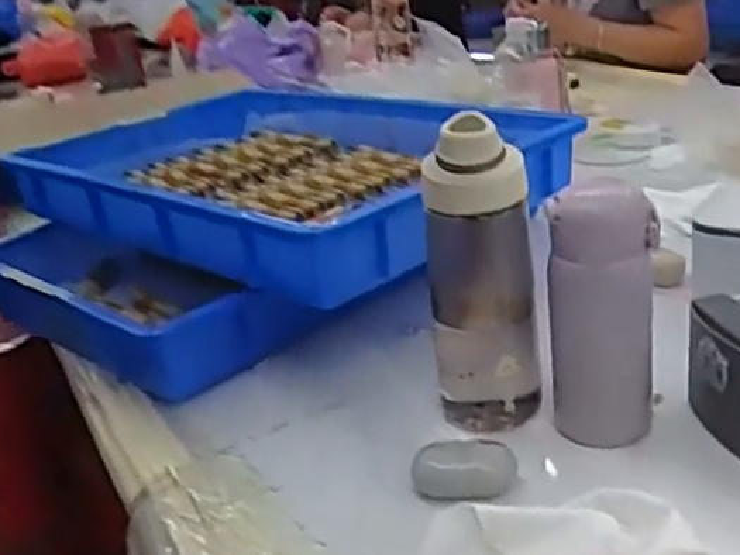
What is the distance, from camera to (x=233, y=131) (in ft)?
3.705

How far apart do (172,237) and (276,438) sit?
222mm

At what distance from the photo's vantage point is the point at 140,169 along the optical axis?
1.038m

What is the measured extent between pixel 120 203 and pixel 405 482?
1.257 ft

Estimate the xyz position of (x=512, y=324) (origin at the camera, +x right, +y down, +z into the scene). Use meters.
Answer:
(0.099, 0.033, 0.602)

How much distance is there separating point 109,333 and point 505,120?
0.414 meters

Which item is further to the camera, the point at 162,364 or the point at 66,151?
the point at 66,151

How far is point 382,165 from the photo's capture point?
951 millimetres

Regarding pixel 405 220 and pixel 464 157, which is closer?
pixel 464 157

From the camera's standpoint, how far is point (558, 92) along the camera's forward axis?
4.365 feet

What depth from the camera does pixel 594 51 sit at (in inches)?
70.17

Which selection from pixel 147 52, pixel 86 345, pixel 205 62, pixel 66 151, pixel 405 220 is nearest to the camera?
pixel 405 220

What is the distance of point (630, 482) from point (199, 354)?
13.10 inches

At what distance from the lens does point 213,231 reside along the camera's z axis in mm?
704

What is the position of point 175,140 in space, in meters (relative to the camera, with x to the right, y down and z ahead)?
(-0.238, -0.168, 1.076)

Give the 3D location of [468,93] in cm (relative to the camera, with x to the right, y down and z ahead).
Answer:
(16.7, -31.0, 146.9)

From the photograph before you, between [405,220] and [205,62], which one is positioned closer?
[405,220]

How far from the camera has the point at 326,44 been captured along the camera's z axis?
1.937 m

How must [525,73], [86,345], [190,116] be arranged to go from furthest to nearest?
[525,73] > [190,116] > [86,345]

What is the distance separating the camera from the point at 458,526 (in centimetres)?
48.1

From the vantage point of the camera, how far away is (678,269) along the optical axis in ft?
2.579

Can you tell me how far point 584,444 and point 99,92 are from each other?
1.857 m

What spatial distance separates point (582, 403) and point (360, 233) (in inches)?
7.98
